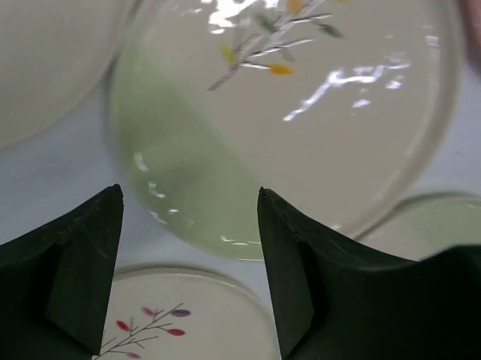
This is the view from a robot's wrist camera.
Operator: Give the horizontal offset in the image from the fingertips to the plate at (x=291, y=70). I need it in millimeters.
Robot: 57 millimeters to the right
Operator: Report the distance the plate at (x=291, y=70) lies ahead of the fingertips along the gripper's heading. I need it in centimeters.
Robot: 8.2 centimeters
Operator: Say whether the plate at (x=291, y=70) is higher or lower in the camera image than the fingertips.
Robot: higher
